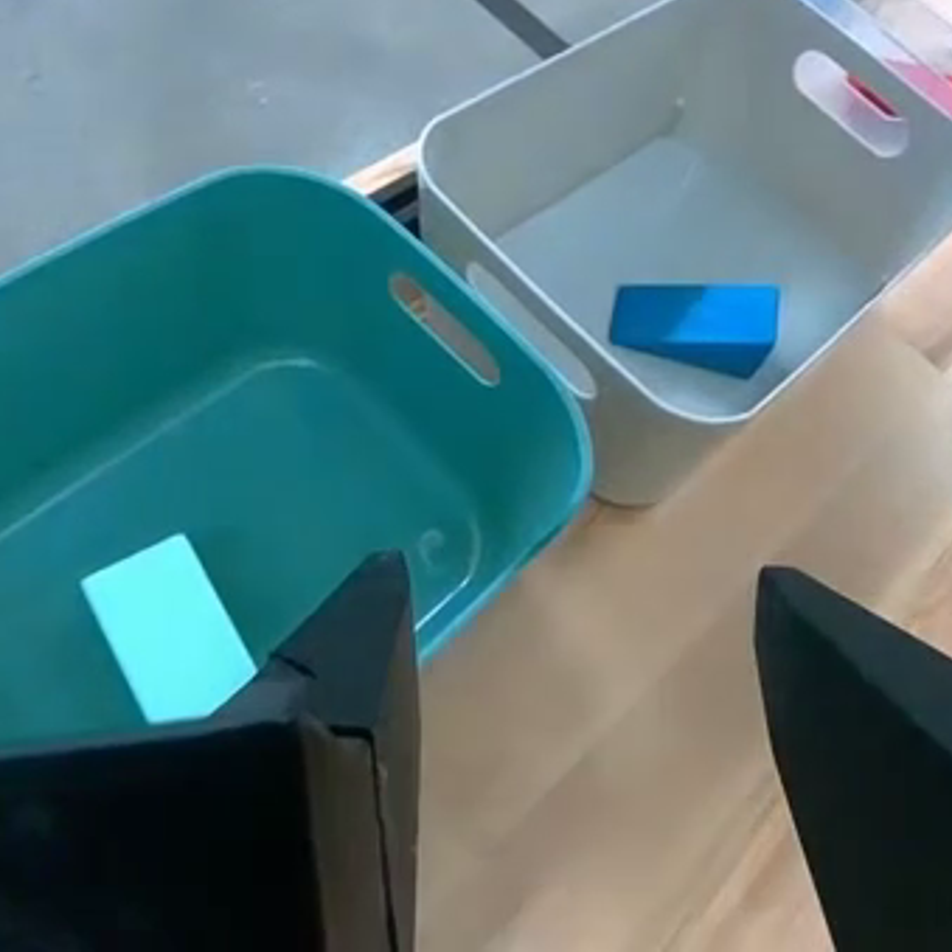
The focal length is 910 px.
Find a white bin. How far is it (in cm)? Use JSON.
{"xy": [664, 164], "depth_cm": 41.0}
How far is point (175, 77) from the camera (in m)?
1.498
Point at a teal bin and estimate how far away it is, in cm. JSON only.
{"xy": [234, 380], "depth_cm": 31.5}
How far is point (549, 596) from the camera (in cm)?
31.0
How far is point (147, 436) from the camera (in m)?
0.299
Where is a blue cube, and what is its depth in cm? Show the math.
Position in the image: (700, 324)
Opposite edges: (610, 331), (776, 331)
Size in pixels = 776 − 610 = 166 px
Physical size ≈ 6.5 cm
Depth = focal length × physical size / size in pixels = 910 × 6.5 / 166 = 35.6 cm
